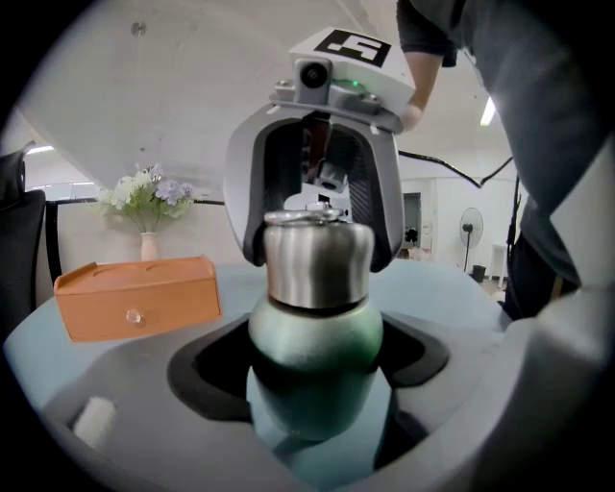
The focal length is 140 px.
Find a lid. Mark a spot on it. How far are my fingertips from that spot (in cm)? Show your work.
Where the fingertips would meet: pixel (318, 311), depth ≈ 11.0 cm
Lid: pixel (317, 261), depth ≈ 6.0 cm
Forward = object depth − fingertip depth = 6.0 − 11.0 = -5.0 cm
Right of the fingertips ≈ -0.4 cm
Down from the fingertips ≈ -4.6 cm
Straight-line distance = √(forward² + right² + down²) = √((-5.0)² + (-0.4)² + (-4.6)²) = 6.8 cm
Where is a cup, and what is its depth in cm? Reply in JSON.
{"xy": [315, 336], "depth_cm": 5.8}
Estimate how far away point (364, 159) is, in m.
0.079
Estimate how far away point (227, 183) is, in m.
0.068
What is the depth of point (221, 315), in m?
0.197
